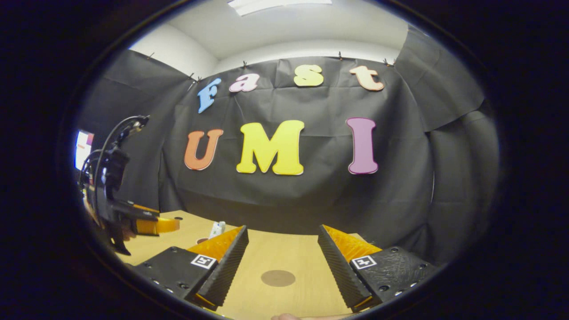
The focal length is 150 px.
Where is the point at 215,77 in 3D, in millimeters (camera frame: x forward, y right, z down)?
(1023, -690, -963)

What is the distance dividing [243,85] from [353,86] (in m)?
0.79

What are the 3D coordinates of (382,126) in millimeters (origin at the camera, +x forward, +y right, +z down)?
(589, 502, -220)

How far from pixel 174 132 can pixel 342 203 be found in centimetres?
139.7

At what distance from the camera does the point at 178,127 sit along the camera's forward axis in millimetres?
949

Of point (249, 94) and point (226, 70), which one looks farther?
point (226, 70)

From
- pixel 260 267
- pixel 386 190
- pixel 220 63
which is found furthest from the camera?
pixel 220 63

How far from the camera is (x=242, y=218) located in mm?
705

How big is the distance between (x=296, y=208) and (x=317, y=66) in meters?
1.07

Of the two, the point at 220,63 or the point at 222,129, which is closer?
the point at 222,129

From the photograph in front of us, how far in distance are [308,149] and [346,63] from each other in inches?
33.05

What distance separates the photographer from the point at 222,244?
98 mm

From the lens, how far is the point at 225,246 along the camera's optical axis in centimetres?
9.4

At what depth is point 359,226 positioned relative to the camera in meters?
0.59

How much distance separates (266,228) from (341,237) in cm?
67.2

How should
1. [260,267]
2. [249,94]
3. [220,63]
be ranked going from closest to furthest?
[260,267] → [249,94] → [220,63]

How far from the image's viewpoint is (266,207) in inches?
27.01

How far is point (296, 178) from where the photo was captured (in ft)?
2.24

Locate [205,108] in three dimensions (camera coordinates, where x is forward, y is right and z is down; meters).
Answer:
(0.953, -0.657, -0.515)

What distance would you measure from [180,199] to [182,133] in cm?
61.1

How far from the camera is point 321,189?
0.64 m

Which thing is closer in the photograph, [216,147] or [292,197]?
[292,197]

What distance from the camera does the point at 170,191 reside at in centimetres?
84.2
